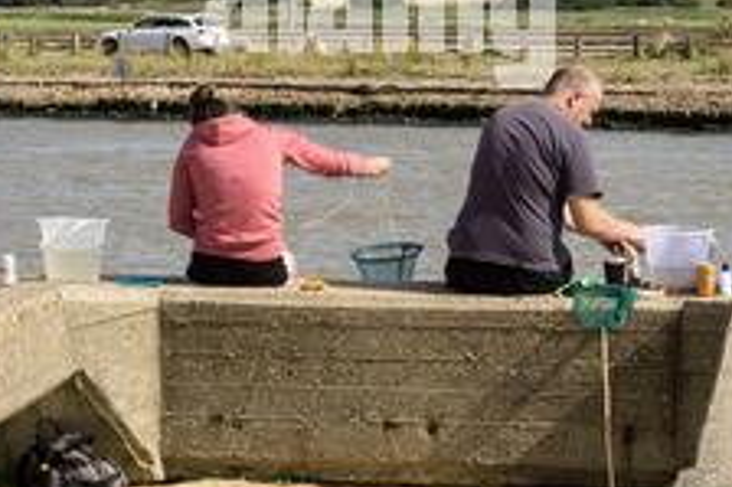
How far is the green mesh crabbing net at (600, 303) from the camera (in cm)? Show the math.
Edges: (562, 294), (638, 294)
Real span ≈ 27.7 cm
Apparent span = 638 - 562 = 76 px
Focal length ≈ 2380 px
Depth = focal length × real span / apparent span = 2380 × 27.7 / 76 = 867.4 cm
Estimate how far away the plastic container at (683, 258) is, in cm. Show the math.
Edges: (642, 258), (715, 258)
Real span ≈ 29.0 cm
Apparent span = 715 - 642 = 73 px
Depth = focal length × real span / apparent span = 2380 × 29.0 / 73 = 945.5 cm
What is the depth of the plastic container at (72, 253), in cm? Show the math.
Edges: (38, 249), (105, 249)
Real span ≈ 27.3 cm
Apparent span = 105 - 38 = 67 px
Depth = focal length × real span / apparent span = 2380 × 27.3 / 67 = 969.8 cm
